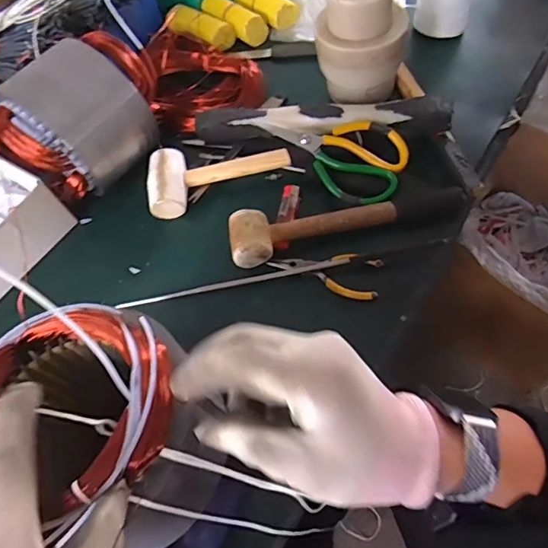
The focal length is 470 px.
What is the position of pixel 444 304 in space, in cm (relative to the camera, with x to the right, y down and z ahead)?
(39.4, 6.8, 107.7)

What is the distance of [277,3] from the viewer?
69.8 cm

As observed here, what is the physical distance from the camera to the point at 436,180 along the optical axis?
554 mm

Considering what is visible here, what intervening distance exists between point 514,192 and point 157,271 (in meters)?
0.975

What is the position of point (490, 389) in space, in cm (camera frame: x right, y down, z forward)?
(51.0, 26.7, 111.4)

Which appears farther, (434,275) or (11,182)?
(11,182)

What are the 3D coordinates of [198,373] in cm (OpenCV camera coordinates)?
(-3.8, 4.9, 25.0)

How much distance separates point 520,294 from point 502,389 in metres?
0.412

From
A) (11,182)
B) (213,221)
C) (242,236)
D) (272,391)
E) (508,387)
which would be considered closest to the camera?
(272,391)

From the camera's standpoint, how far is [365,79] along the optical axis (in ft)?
1.834

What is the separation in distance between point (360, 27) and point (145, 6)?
378 millimetres

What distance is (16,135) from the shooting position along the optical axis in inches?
19.86

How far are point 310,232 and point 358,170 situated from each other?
0.326 ft

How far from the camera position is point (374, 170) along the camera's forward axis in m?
0.536

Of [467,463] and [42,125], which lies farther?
[42,125]

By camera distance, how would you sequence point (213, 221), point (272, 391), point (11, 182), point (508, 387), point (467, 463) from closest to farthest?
point (272, 391), point (467, 463), point (213, 221), point (11, 182), point (508, 387)

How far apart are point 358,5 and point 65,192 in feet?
1.352

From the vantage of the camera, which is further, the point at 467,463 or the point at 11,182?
the point at 11,182

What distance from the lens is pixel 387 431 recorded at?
253mm

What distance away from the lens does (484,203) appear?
1174 mm

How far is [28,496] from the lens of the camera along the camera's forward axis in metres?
0.244

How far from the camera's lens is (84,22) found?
635mm

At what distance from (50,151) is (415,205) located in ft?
1.404
